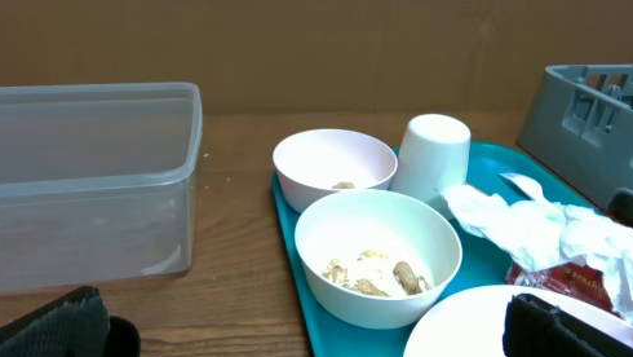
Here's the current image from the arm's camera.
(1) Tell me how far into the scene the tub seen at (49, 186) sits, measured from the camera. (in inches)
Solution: ~10.3in
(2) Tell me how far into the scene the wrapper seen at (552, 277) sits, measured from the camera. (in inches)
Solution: ~12.2in
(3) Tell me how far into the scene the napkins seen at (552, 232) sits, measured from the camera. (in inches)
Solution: ~12.8in
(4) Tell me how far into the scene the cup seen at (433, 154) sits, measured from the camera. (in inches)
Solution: ~14.8in
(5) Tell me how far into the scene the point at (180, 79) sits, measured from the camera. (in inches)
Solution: ~22.5in
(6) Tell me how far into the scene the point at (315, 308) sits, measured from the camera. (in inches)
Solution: ~12.1in
